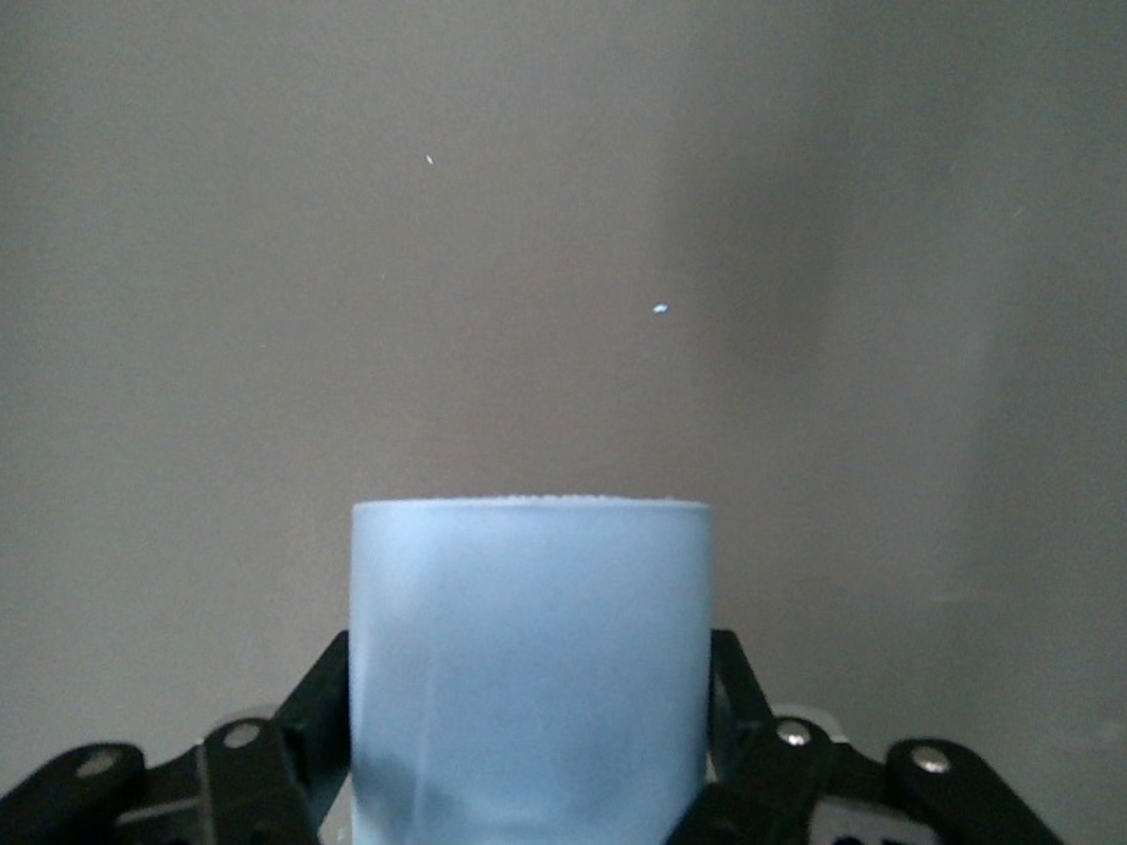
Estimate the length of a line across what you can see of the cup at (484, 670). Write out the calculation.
True size: about 6.4 cm
Edge pixels: (351, 670), (708, 670)
Size in pixels = 708 - 351 = 357 px
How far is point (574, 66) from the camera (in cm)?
38.7
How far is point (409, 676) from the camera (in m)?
0.11
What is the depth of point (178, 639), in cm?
43.6
